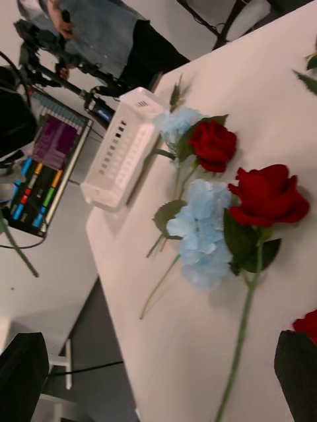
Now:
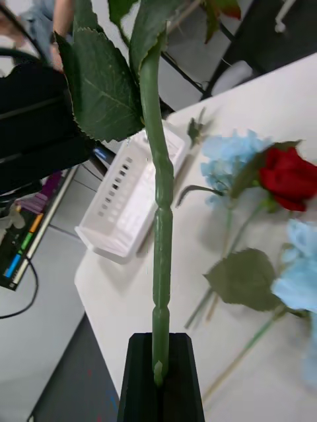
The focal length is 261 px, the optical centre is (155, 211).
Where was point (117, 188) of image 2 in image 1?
[114, 148]
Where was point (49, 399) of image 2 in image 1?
[81, 327]
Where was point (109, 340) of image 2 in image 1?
[105, 270]
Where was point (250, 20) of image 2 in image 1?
out of view
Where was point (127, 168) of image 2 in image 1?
[122, 130]
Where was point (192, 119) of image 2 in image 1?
[175, 83]
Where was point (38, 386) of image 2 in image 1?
[71, 317]
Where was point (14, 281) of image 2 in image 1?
[42, 230]
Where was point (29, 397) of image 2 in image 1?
[65, 325]
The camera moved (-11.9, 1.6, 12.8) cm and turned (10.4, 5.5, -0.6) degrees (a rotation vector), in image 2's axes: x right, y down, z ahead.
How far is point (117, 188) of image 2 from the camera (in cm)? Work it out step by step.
Same point in image 1: (114, 148)
Lens distortion: small
Corrected for the turn = (114, 148) rotated by (-10.4, -5.5, 0.6) degrees = (90, 195)
Shift in x = 90 - 117 = -27 px
Pixels from centre = 90 - 155 = -65 px
Depth = (focal length * move right - pixels from centre * move ahead) / shift = (261 * (-11.9) - (-65) * 12.8) / (-27) = (-3105.9 - (-832)) / (-27) = -2273.9 / (-27) = 84.2 cm
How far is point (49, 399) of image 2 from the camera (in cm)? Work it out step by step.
Same point in image 1: (81, 327)
Lens distortion: too large to triangulate
Depth ~ 244.2 cm
